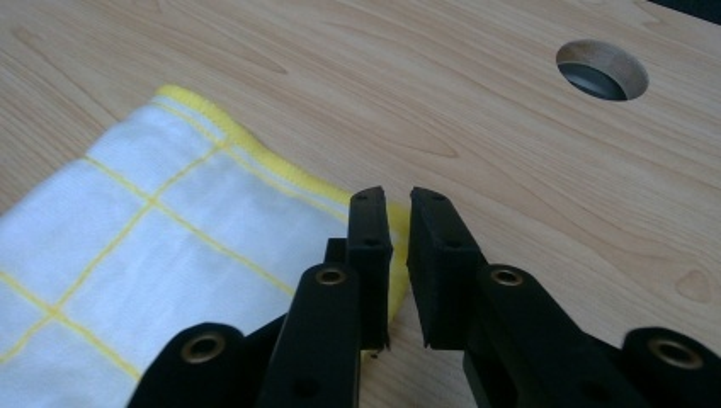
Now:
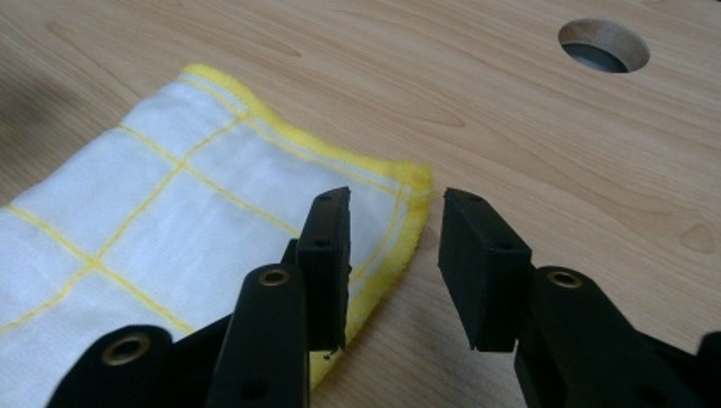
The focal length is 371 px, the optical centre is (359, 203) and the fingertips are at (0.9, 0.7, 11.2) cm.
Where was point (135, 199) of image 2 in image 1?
[100, 241]
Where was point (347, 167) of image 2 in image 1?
[333, 205]
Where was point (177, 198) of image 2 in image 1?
[147, 239]
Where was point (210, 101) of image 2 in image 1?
[185, 128]
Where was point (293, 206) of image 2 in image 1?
[273, 250]
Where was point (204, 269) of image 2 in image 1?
[175, 321]
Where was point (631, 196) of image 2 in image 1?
[627, 238]
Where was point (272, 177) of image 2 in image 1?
[252, 216]
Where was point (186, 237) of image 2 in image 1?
[156, 284]
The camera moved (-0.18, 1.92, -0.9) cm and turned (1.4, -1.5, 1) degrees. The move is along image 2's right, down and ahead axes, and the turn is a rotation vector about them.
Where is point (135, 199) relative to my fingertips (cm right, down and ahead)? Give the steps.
Same point in image 1: (100, 241)
Lens distortion: small
With the camera's turn undone = (100, 241) rotated by (-1.4, 1.5, -1) degrees = (114, 254)
Shift in y = 254 - 199 = 55 px
Pixels from centre = 254 - 203 = 51 px
Depth = (focal length · move down - pixels from centre · move ahead) / shift = (371 · 1.92 - 51 · (-0.9)) / 55 = (712.32 - (-45.9)) / 55 = 758.22 / 55 = 13.8 cm
Right of the camera = (x - centre x) · depth / focal length = (135 - 359) · 13.8 / 371 = -8.3 cm
Down from the camera = (y - centre y) · depth / focal length = (199 - 203) · 13.8 / 371 = -0.1 cm
Offset = (right, down, depth) - fingertips = (-8.3, -0.1, 13.8) - (0.9, 0.7, 11.2) = (-9.2, -0.8, 2.6) cm
Would closing now pinch that exact spot? no
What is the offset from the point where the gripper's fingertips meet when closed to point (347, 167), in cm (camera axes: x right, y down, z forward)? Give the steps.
Same point in image 1: (333, 205)
Lens distortion: small
With the camera's turn undone = (333, 205) rotated by (-1.4, 1.5, -1) degrees = (343, 214)
Shift in y = 214 - 167 = 47 px
Pixels from centre = 214 - 203 = 11 px
Depth = (focal length · move down - pixels from centre · move ahead) / shift = (371 · 1.92 - 11 · (-0.9)) / 47 = (712.32 - (-9.9)) / 47 = 722.22 / 47 = 15.4 cm
Right of the camera = (x - centre x) · depth / focal length = (347 - 359) · 15.4 / 371 = -0.5 cm
Down from the camera = (y - centre y) · depth / focal length = (167 - 203) · 15.4 / 371 = -1.5 cm
Offset = (right, down, depth) - fingertips = (-0.5, -1.5, 15.4) - (0.9, 0.7, 11.2) = (-1.4, -2.2, 4.2) cm
Would closing now pinch that exact spot? no
